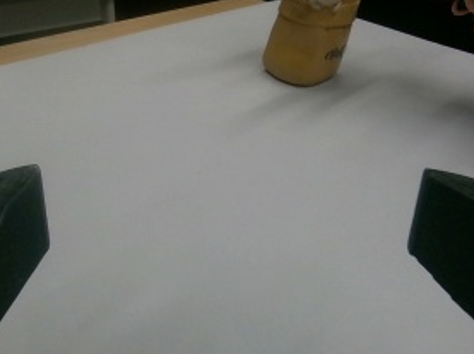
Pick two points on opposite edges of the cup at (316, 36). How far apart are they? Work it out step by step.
Physical size ~ 7.2 cm
Edges: (273, 22), (345, 45)
Apparent size = sqrt((345 - 273)**2 + (45 - 22)**2) = 76 px
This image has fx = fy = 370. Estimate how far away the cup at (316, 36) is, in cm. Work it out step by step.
Depth = focal length * physical size / apparent size = 370 * 7.2 / 76 = 35.1 cm
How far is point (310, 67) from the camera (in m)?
0.351
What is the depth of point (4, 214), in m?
0.069
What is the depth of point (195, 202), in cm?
23.6
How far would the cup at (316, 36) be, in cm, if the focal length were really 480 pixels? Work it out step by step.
Depth = focal length * physical size / apparent size = 480 * 7.2 / 76 = 45.5 cm
